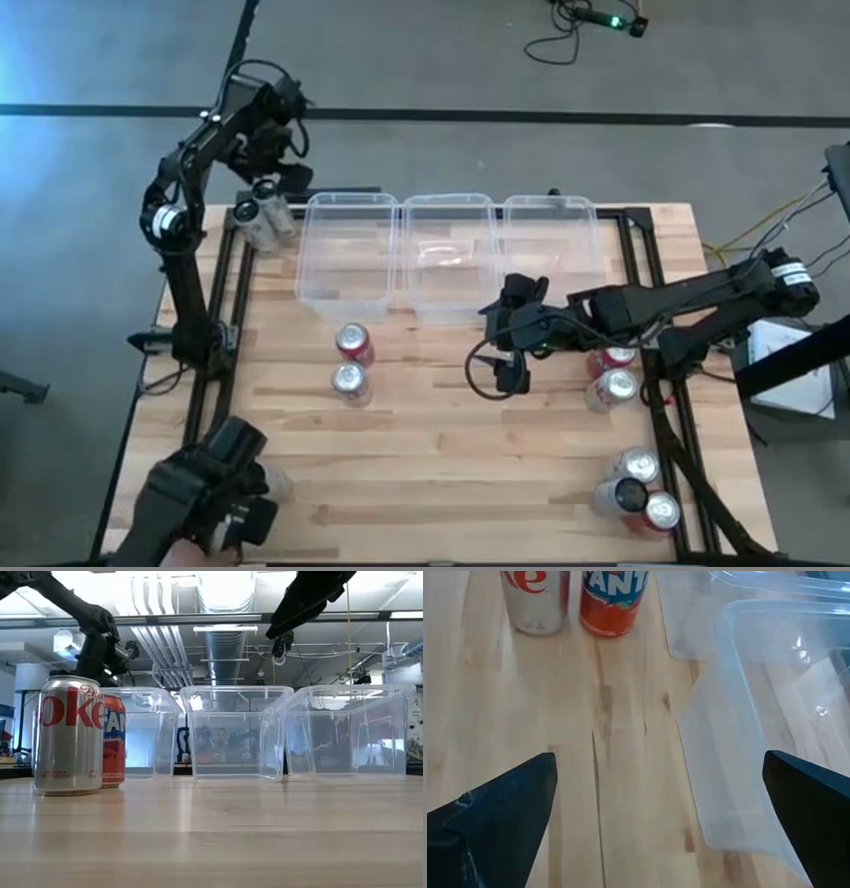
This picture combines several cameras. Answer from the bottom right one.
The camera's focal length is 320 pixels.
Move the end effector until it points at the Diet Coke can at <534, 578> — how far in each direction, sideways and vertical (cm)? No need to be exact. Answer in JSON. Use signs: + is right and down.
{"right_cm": -10, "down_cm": -7}

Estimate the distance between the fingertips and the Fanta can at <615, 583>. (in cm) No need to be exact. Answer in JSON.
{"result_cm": 23}

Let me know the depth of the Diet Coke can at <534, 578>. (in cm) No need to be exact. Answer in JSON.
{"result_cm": 28}

